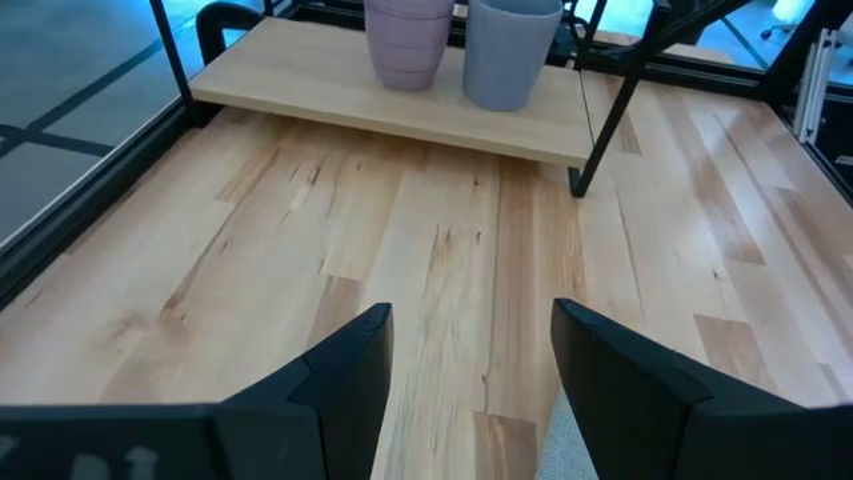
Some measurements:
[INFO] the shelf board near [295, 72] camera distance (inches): 17.8
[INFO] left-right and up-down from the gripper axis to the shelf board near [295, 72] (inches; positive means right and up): (-6.1, +2.8)
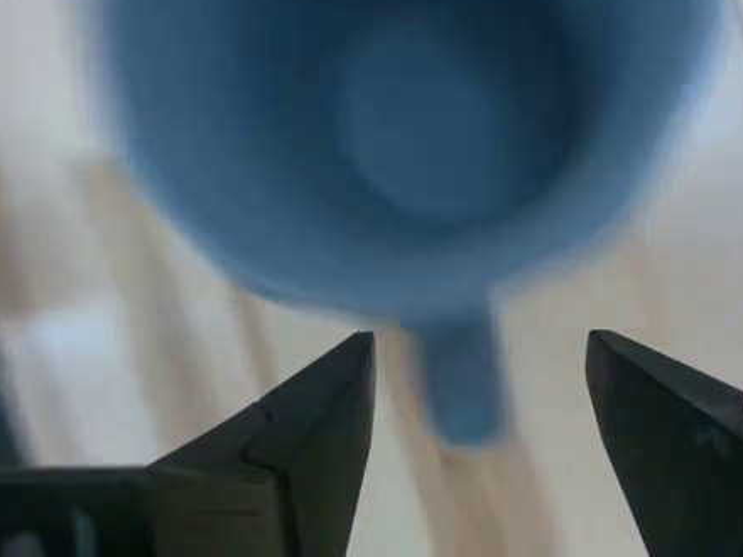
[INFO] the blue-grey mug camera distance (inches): 6.6
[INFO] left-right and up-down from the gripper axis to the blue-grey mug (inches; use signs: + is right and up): (-0.8, +1.6)
